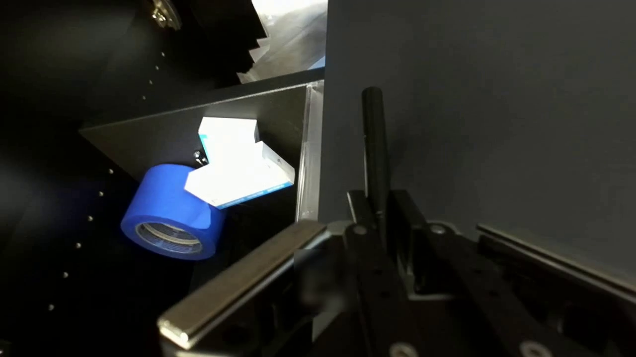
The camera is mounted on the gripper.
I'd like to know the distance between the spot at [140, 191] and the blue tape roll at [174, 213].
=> Estimated: 5.6 cm.
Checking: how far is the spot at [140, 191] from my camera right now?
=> 41.1 cm.
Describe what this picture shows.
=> A blue roll of tape and white box-like items sit in a dark compartment beside a large dark grey surface, with part of a gripper in the foreground.
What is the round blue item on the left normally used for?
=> It is tape, normally used for sticking things together or masking surfaces.
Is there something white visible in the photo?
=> Yes, there is something white in the photo.
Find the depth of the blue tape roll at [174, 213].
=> Approximately 38.8 cm.
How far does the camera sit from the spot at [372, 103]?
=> Estimated at 19.7 cm.
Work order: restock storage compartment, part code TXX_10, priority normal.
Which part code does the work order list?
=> The work order lists part code TXX_10.
